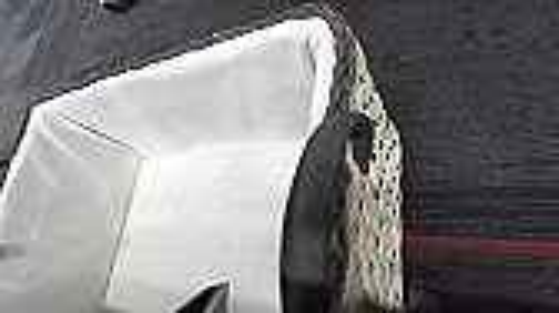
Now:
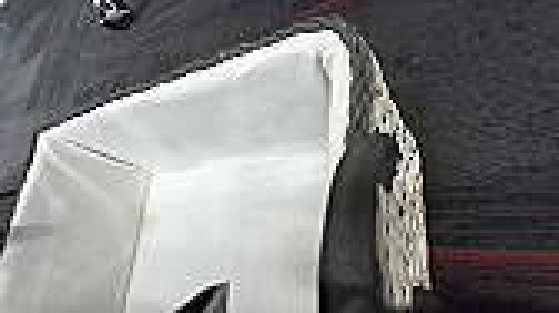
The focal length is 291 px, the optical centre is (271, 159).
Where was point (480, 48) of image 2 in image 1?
[466, 49]
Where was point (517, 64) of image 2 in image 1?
[498, 67]
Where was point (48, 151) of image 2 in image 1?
[41, 124]
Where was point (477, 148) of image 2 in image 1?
[455, 143]
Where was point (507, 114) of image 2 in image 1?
[485, 113]
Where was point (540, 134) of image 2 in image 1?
[514, 133]
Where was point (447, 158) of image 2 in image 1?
[427, 151]
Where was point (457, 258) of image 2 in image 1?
[428, 245]
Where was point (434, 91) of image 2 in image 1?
[419, 88]
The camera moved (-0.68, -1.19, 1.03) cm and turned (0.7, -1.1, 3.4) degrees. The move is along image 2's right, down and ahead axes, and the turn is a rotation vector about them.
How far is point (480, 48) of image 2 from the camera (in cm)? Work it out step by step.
Match in image 1: (466, 49)
Lens distortion: small
With the camera's turn undone = (466, 49) rotated by (-0.7, 1.1, -3.4) degrees = (466, 40)
Parallax in x = 466 - 480 = -14 px
Pixels from centre = 466 - 271 = 195 px
Depth = (focal length * move right - pixels from centre * move ahead) / parallax = (291 * (-0.68) - 195 * 1.03) / (-14) = (-197.88 - 200.85) / (-14) = -398.73 / (-14) = 28.5 cm
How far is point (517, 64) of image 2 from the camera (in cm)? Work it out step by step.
Match in image 1: (498, 67)
Lens distortion: small
With the camera's turn undone = (498, 67) rotated by (-0.7, 1.1, -3.4) degrees = (500, 56)
Parallax in x = 500 - 517 = -17 px
Pixels from centre = 500 - 271 = 229 px
Depth = (focal length * move right - pixels from centre * move ahead) / parallax = (291 * (-0.68) - 229 * 1.03) / (-17) = (-197.88 - 235.87) / (-17) = -433.75 / (-17) = 25.5 cm
